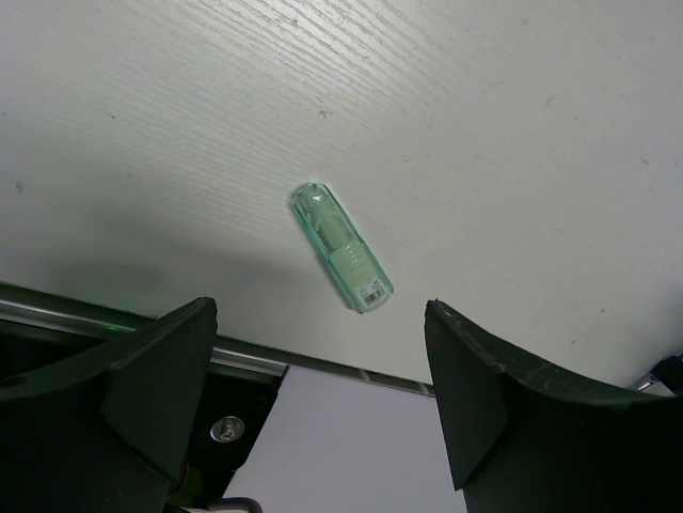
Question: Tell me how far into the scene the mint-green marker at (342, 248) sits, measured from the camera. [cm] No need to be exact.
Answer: 23 centimetres

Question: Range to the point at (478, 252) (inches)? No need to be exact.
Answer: 11 inches

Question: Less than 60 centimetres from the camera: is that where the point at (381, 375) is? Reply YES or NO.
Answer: YES

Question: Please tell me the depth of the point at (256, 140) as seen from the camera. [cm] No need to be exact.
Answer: 21 centimetres

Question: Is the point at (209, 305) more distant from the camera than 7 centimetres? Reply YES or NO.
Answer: YES

